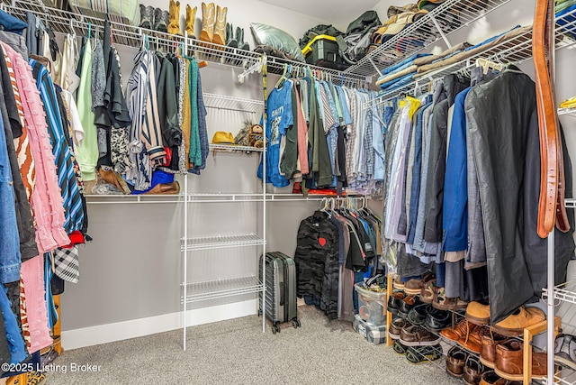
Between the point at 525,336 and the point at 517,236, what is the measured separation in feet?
1.62

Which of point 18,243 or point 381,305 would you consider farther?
point 381,305

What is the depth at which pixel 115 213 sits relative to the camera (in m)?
2.12

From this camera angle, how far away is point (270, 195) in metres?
2.42

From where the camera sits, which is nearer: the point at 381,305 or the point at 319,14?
the point at 381,305

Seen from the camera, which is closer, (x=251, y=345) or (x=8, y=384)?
(x=8, y=384)

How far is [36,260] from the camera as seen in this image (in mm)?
962

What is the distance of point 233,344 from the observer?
2049 millimetres

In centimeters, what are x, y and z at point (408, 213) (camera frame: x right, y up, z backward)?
(60, -10, -147)

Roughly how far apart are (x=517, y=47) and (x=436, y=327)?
1.54 m

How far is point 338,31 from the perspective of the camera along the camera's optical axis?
2.78 metres

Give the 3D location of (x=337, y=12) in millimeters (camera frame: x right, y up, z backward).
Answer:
(470, 1694, -2771)

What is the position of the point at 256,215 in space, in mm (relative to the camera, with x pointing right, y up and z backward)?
(-282, -199, -2604)

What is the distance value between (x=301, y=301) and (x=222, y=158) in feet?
4.81

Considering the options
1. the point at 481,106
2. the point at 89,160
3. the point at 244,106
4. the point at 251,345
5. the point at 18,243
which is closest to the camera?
the point at 18,243

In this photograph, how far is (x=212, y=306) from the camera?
7.93 ft

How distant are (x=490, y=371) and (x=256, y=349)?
4.41 feet

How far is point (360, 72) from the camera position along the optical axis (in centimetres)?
278

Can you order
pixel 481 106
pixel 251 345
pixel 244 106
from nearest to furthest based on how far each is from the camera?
pixel 481 106, pixel 251 345, pixel 244 106

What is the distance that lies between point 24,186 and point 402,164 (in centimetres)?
156

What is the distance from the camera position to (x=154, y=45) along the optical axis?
85.4 inches

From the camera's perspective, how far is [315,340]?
2088mm

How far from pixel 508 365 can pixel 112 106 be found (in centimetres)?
239
